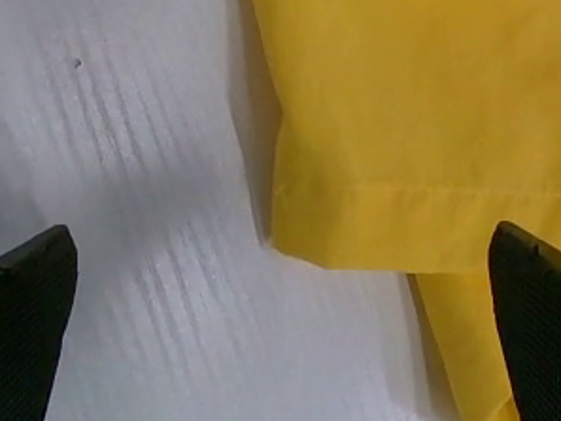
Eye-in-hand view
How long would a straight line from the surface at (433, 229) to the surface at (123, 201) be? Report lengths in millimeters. Approximately 81 mm.
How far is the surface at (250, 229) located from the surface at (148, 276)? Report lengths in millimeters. Approximately 30 mm.
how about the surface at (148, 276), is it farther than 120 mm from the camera Yes.
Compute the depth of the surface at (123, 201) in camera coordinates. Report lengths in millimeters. Approximately 174 mm.
